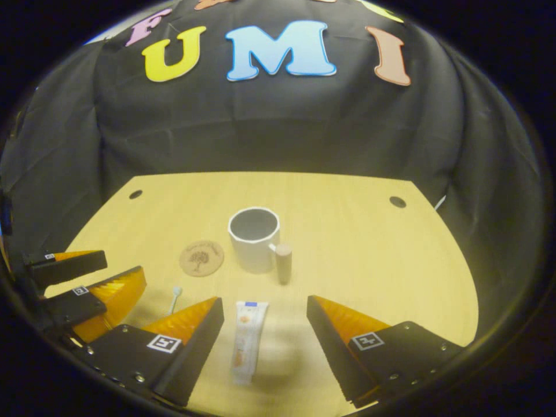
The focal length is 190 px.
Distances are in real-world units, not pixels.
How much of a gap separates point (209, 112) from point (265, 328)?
71.5 cm

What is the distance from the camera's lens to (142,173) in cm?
66.2

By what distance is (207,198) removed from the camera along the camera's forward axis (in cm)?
50.2

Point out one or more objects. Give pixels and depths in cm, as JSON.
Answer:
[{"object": "coaster", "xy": [202, 258], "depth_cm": 33.9}, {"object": "toothpaste", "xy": [247, 341], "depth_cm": 20.9}, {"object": "desk", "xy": [358, 243], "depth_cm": 37.2}]

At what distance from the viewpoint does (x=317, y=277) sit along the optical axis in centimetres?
31.1

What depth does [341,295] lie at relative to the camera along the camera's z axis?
27.9cm

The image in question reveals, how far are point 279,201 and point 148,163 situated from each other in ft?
2.090

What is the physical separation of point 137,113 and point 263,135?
0.586m

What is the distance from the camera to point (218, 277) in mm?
310

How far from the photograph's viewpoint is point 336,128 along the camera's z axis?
1.775ft

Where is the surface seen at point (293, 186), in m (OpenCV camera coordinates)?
(0.048, -0.076, 0.553)

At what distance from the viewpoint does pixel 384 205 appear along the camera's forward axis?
0.472 metres

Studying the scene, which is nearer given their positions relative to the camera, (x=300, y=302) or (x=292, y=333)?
(x=292, y=333)

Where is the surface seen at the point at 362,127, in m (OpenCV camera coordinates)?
(0.287, -0.309, 0.522)

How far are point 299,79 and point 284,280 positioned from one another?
2.035 feet

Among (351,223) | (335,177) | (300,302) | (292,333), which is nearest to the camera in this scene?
(292,333)

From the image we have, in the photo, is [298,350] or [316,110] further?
[316,110]

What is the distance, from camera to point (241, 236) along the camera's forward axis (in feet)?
1.073
